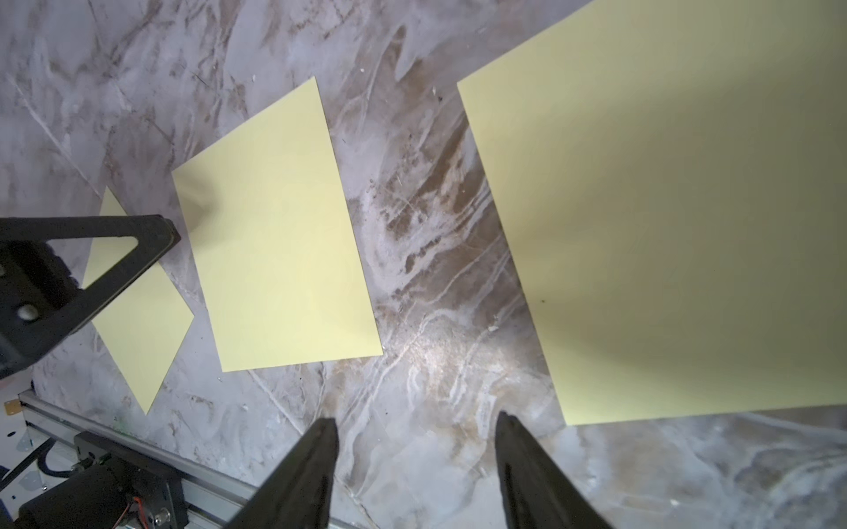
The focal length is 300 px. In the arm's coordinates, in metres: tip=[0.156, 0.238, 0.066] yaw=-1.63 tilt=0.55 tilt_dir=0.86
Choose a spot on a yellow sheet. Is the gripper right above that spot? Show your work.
Yellow sheet: pixel (660, 122)
Where the gripper would land: (468, 360)
Error right in the picture ≈ 0.066 m
Error up in the picture ≈ 0.094 m
Picture right, in the arm's axes = (cos(yaw), sin(yaw)) = (cos(-1.63), sin(-1.63)) = (-0.059, -0.998)
Picture up, in the arm's axes = (-sin(yaw), cos(yaw)) = (0.998, -0.059)
Move = error right × picture right + error up × picture up = 0.066 × (-0.059, -0.998) + 0.094 × (0.998, -0.059) = (0.090, -0.071) m
Goal = tip + move = (0.156, 0.238) + (0.090, -0.071) = (0.246, 0.167) m
Length of the move = √(0.090² + (-0.071)²) = 0.115 m
Lined up (within 0.02 m)? 0.115 ≥ 0.02, so no
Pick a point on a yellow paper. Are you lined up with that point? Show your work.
Yellow paper: pixel (142, 324)
Where the gripper would land: (468, 360)
Error right in the picture ≈ -0.298 m
Error up in the picture ≈ -0.028 m (measured parallel to the ground, though from here the point appears above the landing spot)
Picture right, in the arm's axes = (cos(yaw), sin(yaw)) = (cos(-1.63), sin(-1.63)) = (-0.059, -0.998)
Picture up, in the arm's axes = (-sin(yaw), cos(yaw)) = (0.998, -0.059)
Move = error right × picture right + error up × picture up = -0.298 × (-0.059, -0.998) + (-0.028) × (0.998, -0.059) = (-0.010, 0.299) m
Goal = tip + move = (0.156, 0.238) + (-0.010, 0.299) = (0.146, 0.537) m
Length of the move = √((-0.010)² + 0.299²) = 0.299 m
Lined up (within 0.02 m)? 0.299 ≥ 0.02, so no
